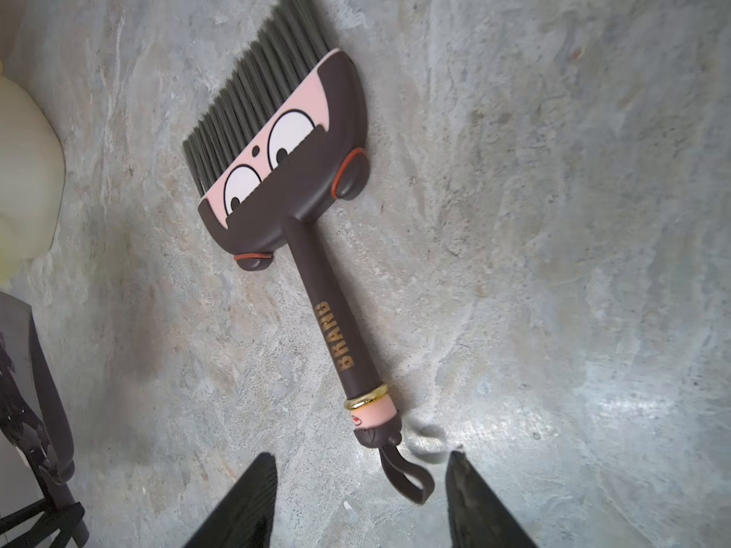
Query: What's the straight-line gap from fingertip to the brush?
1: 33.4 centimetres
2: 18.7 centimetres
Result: 2
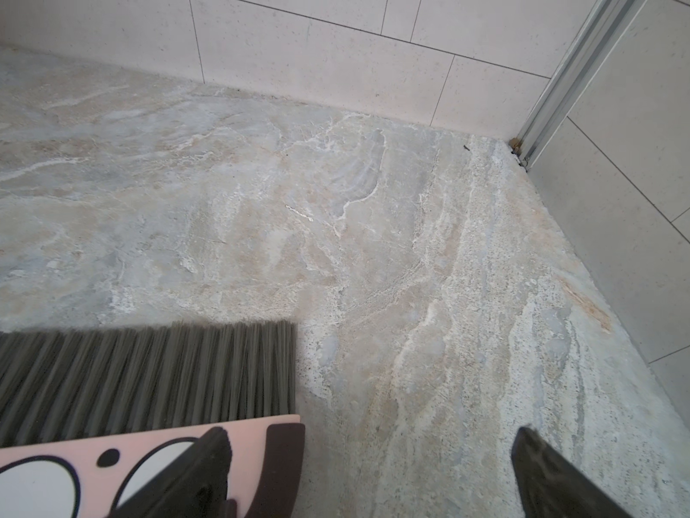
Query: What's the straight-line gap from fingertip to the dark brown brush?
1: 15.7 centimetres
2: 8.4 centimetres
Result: 1
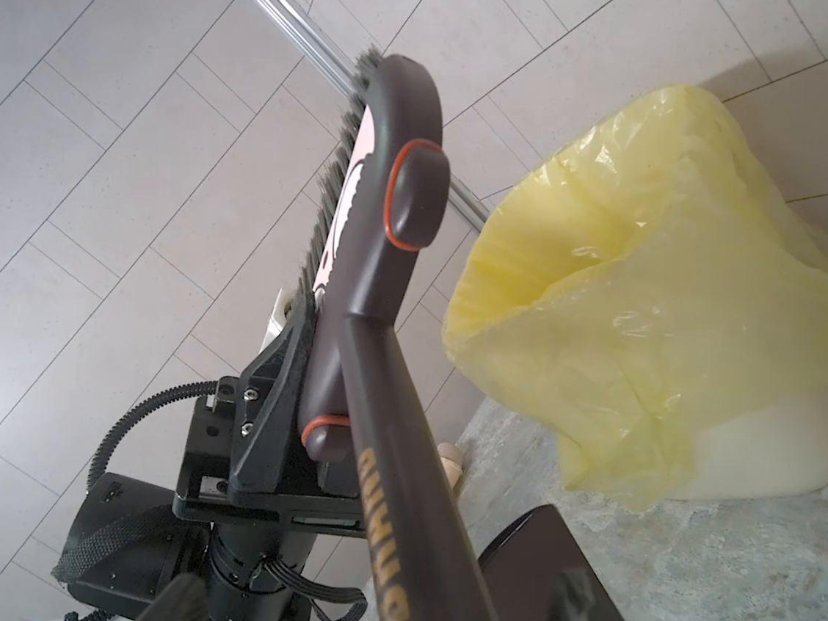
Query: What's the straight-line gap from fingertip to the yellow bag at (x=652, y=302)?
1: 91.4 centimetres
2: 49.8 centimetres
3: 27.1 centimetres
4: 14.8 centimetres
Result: 3
